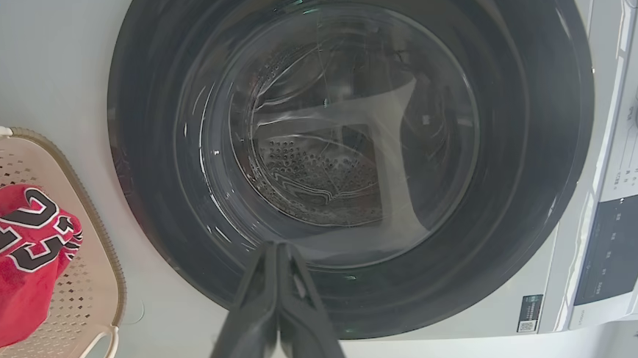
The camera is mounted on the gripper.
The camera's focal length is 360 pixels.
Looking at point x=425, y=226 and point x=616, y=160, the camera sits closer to point x=616, y=160.
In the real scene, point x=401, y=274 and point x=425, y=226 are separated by 0.056m, point to point.
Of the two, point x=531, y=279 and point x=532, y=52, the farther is point x=531, y=279.
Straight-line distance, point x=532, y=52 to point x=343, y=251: 0.249m.
